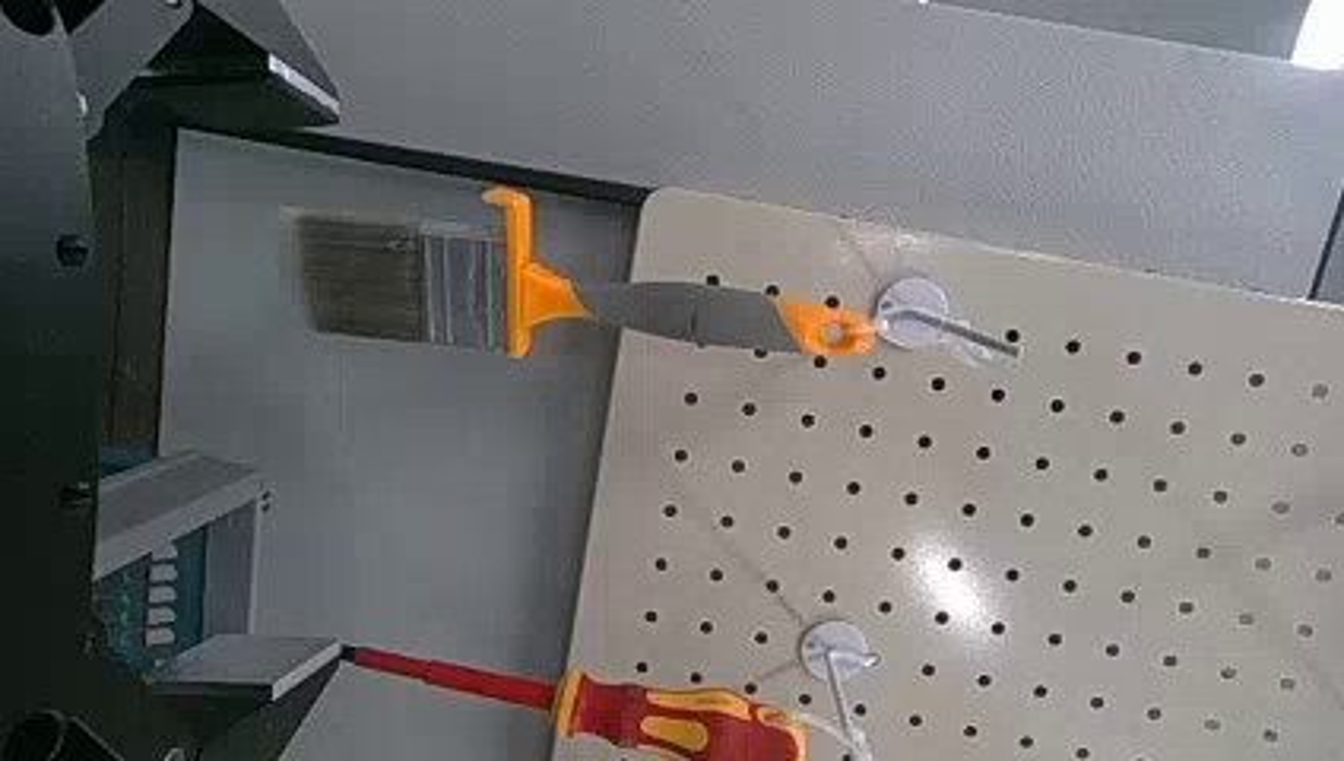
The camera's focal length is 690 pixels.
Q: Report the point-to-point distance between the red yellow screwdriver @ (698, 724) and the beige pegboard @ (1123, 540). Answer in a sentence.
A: The 3D distance between the red yellow screwdriver @ (698, 724) and the beige pegboard @ (1123, 540) comes to 22.8 cm.
